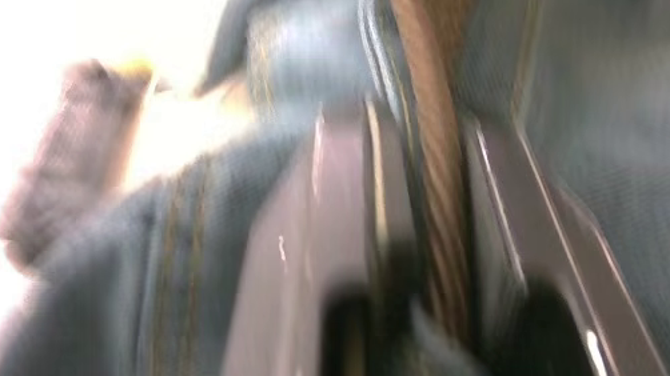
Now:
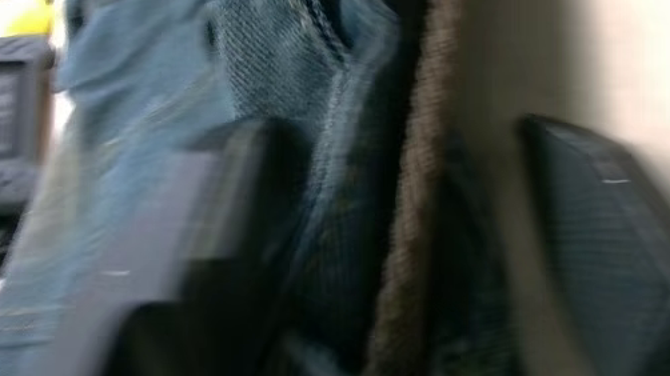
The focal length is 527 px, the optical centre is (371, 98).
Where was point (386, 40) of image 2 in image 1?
moved
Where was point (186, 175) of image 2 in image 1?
moved
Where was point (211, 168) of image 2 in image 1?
moved
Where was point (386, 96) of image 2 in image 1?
moved
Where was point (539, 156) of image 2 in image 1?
on the gripper
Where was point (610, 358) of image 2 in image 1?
on the gripper
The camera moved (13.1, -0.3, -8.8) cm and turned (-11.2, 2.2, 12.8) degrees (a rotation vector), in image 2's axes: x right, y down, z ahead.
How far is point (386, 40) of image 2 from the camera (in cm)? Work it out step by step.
Match in image 1: it moved, so can't triangulate
Estimated depth ≈ 7.8 cm
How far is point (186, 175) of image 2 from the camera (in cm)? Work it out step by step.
Match in image 1: it moved, so can't triangulate
Estimated depth ≈ 6.6 cm
